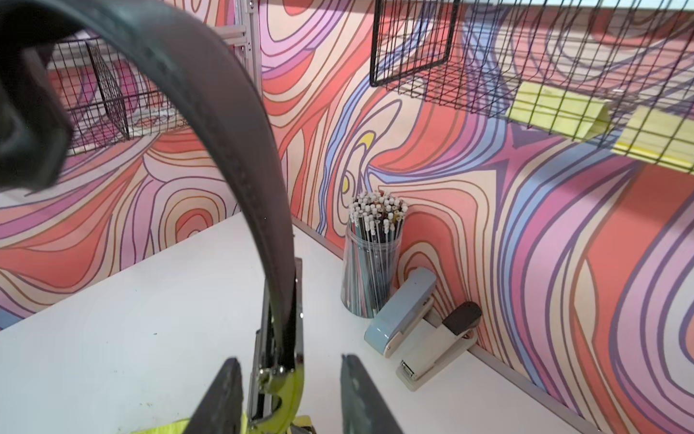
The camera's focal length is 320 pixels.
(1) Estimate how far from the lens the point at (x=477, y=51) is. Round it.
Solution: Roughly 0.42 meters.
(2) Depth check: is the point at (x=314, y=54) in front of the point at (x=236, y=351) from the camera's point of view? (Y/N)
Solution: N.
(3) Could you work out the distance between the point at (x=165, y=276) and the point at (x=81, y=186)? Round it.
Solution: Roughly 0.22 meters.
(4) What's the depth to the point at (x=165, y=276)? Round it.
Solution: Roughly 0.58 meters.
